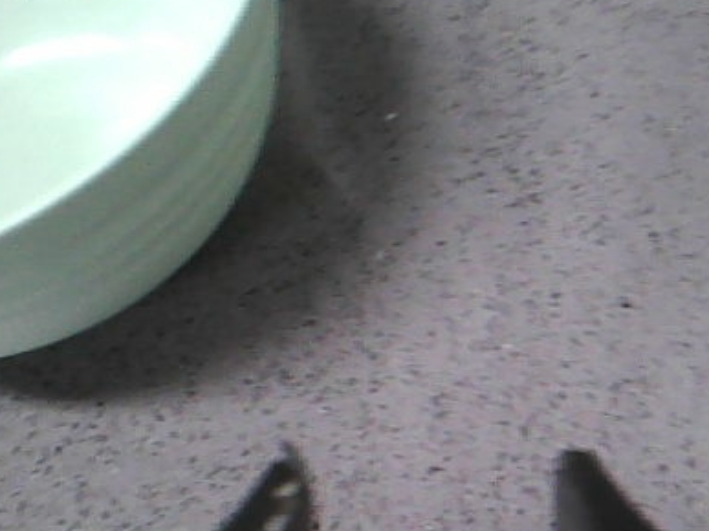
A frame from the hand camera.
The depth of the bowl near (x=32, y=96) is 13.3 in.
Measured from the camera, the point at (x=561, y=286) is 10.5 in away.
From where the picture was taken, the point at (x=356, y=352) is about 10.6 in away.
